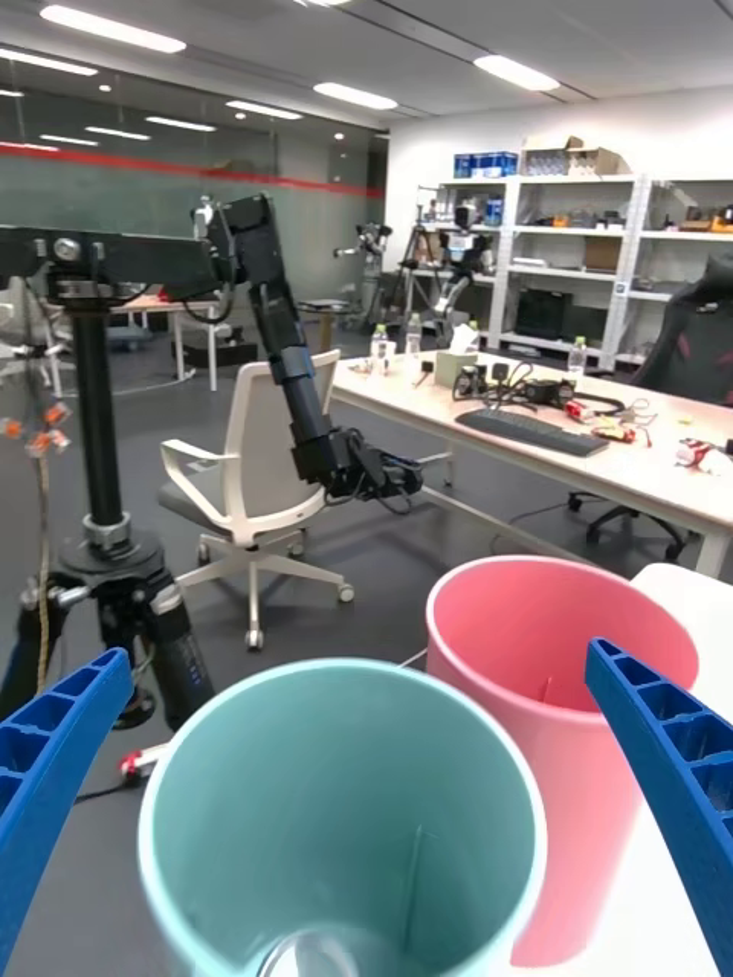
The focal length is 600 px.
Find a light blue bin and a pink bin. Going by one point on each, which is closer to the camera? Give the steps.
Light blue bin: pixel (385, 819), depth ≈ 33.0 cm
Pink bin: pixel (523, 643), depth ≈ 46.0 cm
Depths: 33.0 < 46.0
Closer to the camera: light blue bin
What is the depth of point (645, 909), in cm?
42.9
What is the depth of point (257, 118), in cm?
710.7
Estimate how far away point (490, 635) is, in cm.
45.2
